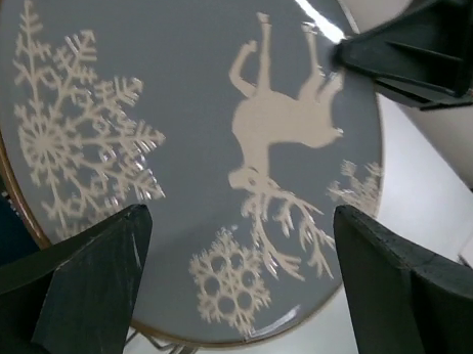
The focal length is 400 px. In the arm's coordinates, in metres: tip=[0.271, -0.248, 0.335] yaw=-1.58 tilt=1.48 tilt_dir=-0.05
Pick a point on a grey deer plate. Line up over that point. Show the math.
Grey deer plate: pixel (160, 73)
Spot straight below the gripper: (215, 241)
Gap right in the image ≈ -0.037 m
Gap up in the image ≈ 0.061 m
Image right, in the arm's axes = (cos(yaw), sin(yaw)) = (cos(-1.58), sin(-1.58)) = (-0.009, -1.000)
Image up, in the arm's axes = (-sin(yaw), cos(yaw)) = (1.000, -0.009)
Move = gap right · image right + gap up · image up = -0.037 · (-0.009, -1.000) + 0.061 · (1.000, -0.009) = (0.061, 0.036) m
Target = tip + move = (0.271, -0.248) + (0.061, 0.036) = (0.332, -0.212) m
Length of the move = √(0.061² + 0.036²) = 0.071 m
Lined up before the move (within 0.02 m)? 0.071 ≥ 0.02, so no
